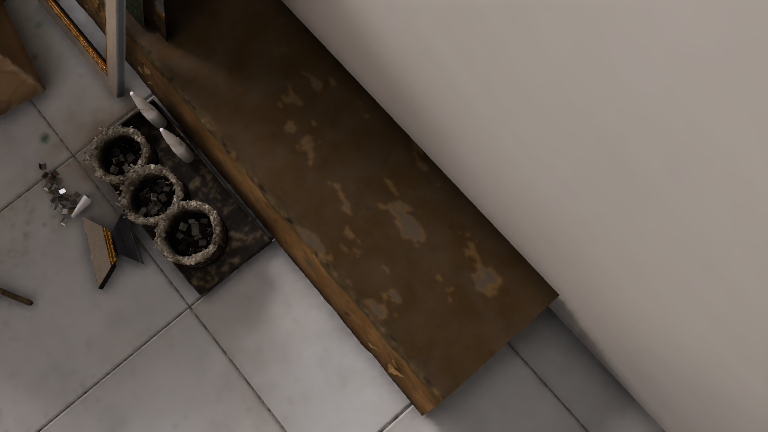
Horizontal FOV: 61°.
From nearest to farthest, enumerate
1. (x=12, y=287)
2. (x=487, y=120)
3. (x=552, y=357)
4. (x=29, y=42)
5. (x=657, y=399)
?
(x=487, y=120) < (x=657, y=399) < (x=552, y=357) < (x=12, y=287) < (x=29, y=42)

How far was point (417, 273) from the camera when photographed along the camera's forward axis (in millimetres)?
815

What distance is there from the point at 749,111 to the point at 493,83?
242 mm

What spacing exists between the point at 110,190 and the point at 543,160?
67.2 centimetres

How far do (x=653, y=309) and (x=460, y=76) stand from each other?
0.892 feet

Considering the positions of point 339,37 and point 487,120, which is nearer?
point 487,120

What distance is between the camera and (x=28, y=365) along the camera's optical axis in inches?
35.23

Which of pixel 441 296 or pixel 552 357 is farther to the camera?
pixel 552 357

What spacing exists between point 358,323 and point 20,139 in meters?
0.59

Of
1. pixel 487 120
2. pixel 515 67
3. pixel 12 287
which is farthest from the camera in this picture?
pixel 12 287

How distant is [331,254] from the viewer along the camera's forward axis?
2.711 feet

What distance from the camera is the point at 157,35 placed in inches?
36.20

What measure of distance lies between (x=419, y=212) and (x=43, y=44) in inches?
26.32

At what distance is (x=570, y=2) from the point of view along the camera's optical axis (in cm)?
36.9

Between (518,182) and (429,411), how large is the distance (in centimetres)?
36.7

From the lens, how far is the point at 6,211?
0.95 meters

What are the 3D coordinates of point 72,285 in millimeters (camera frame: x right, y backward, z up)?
(-443, -921, -99)

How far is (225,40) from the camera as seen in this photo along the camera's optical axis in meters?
0.91

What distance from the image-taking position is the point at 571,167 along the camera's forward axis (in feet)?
1.70

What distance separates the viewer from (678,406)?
0.72 meters

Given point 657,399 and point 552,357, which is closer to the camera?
point 657,399

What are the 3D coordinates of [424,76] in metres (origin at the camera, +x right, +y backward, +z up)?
(0.041, -0.654, 0.141)

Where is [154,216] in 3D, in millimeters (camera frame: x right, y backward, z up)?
(-323, -913, -1)
